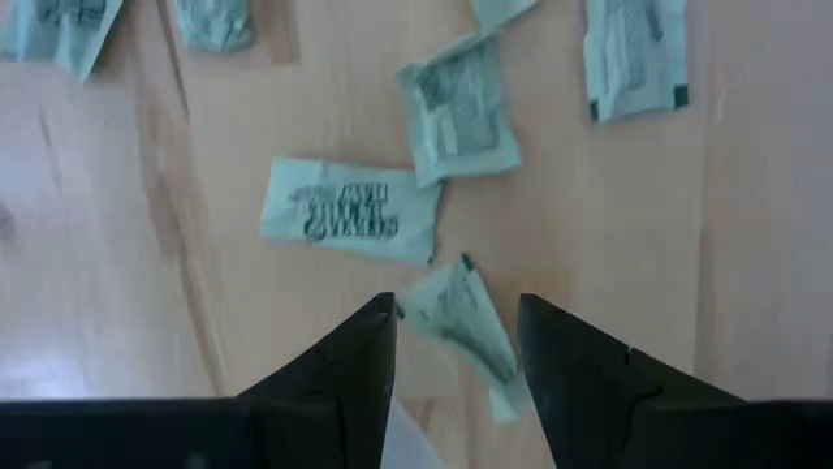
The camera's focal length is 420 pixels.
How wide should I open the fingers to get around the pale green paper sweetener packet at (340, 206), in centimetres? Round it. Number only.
3

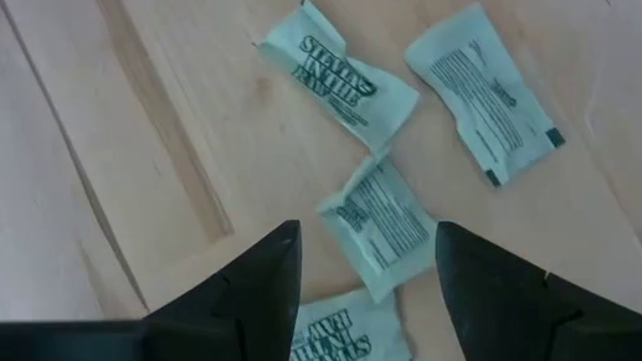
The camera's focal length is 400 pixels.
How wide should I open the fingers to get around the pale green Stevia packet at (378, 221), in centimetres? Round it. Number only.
3

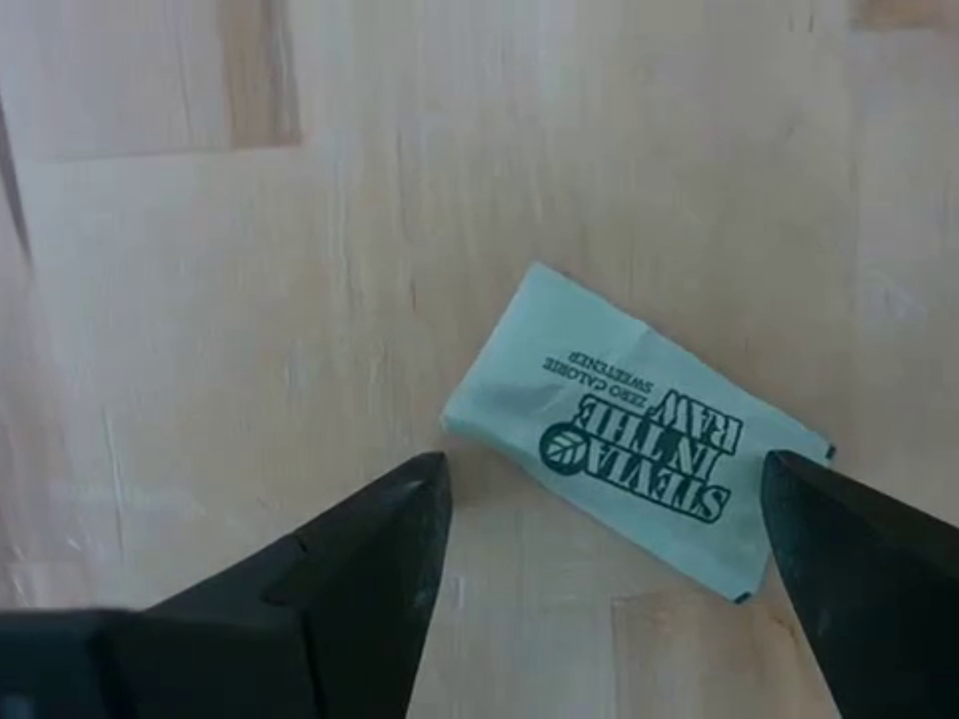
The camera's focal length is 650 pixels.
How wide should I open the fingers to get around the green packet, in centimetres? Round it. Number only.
3

